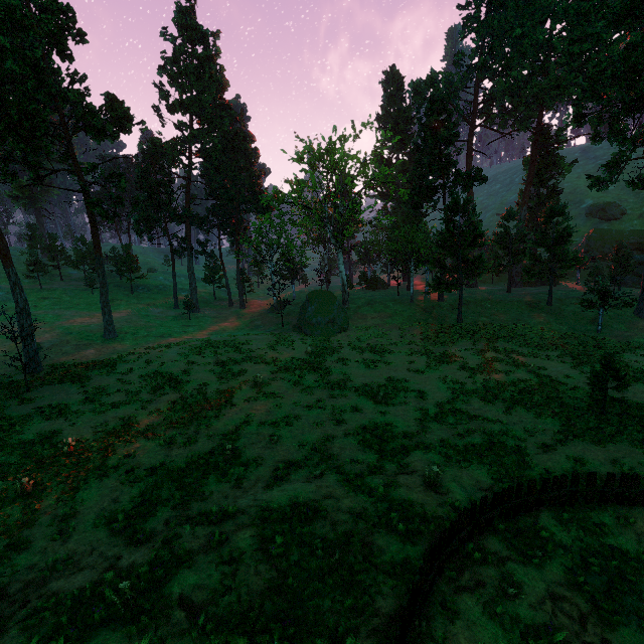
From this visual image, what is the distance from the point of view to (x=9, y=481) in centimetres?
1395

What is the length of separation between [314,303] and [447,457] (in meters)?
28.6

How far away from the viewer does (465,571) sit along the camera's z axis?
8.96 metres

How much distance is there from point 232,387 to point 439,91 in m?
56.7

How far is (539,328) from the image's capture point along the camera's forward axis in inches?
1302

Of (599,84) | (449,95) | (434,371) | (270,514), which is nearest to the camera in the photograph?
(270,514)

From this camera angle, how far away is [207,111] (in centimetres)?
4847

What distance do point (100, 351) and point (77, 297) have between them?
25.5 m

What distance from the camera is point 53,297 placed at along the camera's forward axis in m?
49.9

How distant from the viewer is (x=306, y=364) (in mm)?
27359

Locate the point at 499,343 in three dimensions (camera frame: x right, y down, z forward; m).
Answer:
(17.47, 2.13, 31.67)

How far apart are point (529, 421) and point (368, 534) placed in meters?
13.0

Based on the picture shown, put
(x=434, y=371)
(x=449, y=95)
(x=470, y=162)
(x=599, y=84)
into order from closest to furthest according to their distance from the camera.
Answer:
(x=434, y=371), (x=599, y=84), (x=449, y=95), (x=470, y=162)

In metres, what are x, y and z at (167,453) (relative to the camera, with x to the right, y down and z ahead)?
(-7.55, 6.42, 15.74)

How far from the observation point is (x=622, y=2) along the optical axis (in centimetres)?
3912

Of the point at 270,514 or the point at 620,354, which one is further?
the point at 620,354

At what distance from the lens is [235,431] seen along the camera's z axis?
17.3 m

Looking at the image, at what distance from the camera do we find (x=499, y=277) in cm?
6103

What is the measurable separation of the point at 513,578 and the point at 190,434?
1501cm

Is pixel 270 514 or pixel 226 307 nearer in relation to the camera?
pixel 270 514

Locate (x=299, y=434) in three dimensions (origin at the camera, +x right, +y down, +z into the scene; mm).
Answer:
(-1204, 5967, 17125)

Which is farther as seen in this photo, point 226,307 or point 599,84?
point 226,307

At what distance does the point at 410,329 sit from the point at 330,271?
124 feet
